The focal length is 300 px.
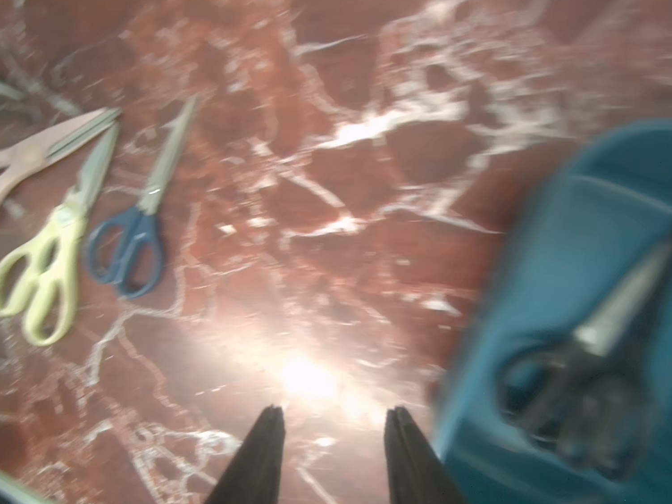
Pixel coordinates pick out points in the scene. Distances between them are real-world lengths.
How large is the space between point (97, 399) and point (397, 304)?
0.940 feet

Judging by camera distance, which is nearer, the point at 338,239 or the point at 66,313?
the point at 338,239

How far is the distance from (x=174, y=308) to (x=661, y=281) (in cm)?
37.2

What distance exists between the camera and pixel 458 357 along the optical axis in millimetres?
234

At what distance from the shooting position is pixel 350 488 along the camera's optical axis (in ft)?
0.82

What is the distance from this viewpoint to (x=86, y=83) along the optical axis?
258 mm

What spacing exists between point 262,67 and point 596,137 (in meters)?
0.25

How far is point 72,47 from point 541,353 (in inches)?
17.52

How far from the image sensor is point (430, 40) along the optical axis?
222mm

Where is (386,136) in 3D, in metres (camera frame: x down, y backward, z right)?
(-0.082, -0.230, 0.038)

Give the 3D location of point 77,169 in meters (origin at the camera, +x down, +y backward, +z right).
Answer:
(-0.068, -0.265, -0.230)

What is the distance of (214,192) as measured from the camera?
0.25 metres

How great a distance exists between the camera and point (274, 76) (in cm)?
23.8

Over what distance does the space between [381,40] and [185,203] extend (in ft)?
0.65

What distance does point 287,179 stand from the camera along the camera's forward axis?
9.51 inches

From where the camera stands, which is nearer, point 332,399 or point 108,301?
point 332,399

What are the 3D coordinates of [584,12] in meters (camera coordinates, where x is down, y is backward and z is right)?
(-0.154, -0.209, 0.172)

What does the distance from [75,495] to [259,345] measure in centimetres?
23.8

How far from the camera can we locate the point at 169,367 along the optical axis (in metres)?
0.27

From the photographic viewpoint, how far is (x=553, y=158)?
217 mm

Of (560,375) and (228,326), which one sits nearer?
(560,375)
